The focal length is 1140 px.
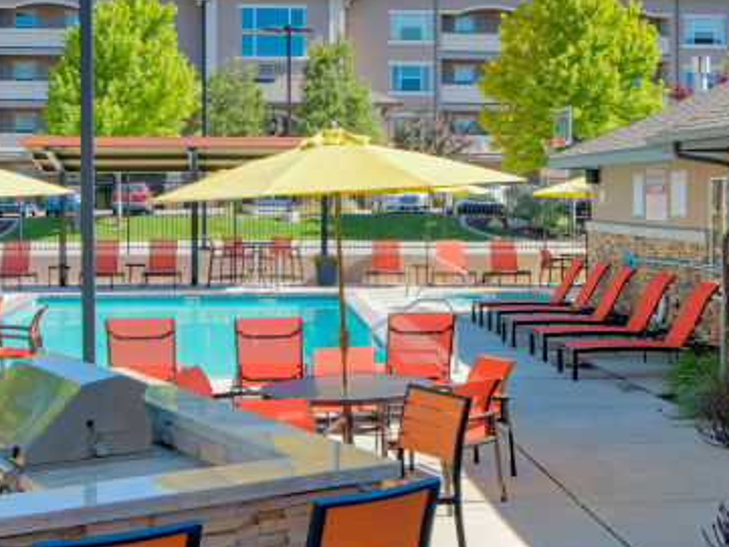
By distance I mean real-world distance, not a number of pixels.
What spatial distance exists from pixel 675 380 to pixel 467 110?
43697mm

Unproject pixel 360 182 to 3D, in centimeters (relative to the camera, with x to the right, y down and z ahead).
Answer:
(-2, -59, 732)

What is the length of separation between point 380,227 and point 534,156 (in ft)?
20.4

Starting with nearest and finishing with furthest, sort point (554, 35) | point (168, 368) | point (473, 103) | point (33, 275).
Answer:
point (168, 368), point (33, 275), point (554, 35), point (473, 103)

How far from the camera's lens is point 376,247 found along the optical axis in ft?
91.4

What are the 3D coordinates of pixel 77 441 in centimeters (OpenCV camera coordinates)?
(-140, 82, 569)

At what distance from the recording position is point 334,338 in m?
20.6

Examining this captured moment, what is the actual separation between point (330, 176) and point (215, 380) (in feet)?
22.0

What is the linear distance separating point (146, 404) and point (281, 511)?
169 centimetres

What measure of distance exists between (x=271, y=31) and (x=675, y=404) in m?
38.6

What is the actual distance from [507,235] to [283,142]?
16.2m

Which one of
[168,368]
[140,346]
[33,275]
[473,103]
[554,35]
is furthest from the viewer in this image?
[473,103]

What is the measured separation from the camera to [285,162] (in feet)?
26.0

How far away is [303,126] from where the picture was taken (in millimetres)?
49134

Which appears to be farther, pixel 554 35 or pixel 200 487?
pixel 554 35

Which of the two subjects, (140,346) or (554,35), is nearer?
(140,346)

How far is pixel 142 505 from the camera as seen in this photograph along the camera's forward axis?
4267mm

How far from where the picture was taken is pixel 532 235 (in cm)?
3857

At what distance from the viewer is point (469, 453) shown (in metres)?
9.97

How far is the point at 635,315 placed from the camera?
15.6m

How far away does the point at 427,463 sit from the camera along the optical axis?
10.2m

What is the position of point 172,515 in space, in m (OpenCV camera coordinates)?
(-0.72, 0.91, 4.35)

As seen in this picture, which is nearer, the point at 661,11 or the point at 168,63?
the point at 168,63
